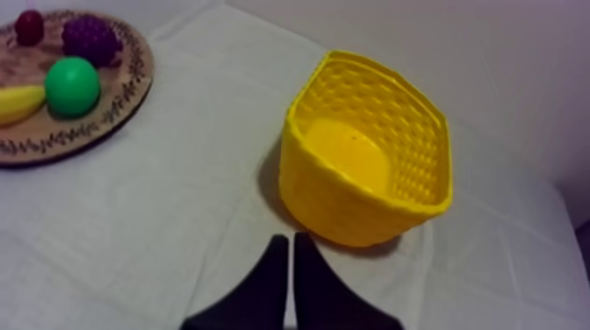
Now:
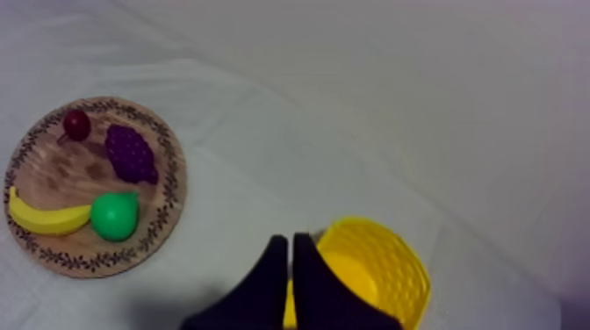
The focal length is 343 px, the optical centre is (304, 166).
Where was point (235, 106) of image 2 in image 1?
[195, 12]
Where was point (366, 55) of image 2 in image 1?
out of view
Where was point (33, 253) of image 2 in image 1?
out of view
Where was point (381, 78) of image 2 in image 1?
out of view
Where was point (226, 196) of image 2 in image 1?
[197, 74]
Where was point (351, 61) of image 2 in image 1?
out of view
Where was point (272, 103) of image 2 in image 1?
[230, 9]
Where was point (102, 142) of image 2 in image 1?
[58, 44]
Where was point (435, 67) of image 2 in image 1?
out of view
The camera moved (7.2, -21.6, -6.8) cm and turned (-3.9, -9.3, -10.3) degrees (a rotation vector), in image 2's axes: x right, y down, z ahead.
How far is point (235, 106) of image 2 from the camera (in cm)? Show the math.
Same point in image 1: (195, 12)
Lens distortion: too large to triangulate
Estimated depth ≈ 58.8 cm
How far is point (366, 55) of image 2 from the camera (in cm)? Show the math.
Same point in image 1: out of view, so can't triangulate
Estimated depth ≈ 55.1 cm
